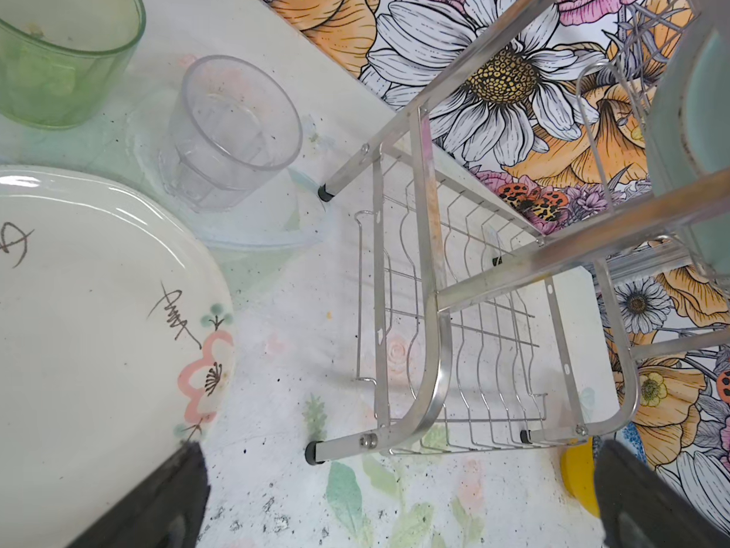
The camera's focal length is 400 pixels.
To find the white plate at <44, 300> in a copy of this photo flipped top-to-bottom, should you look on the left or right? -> left
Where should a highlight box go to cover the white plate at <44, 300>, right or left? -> left
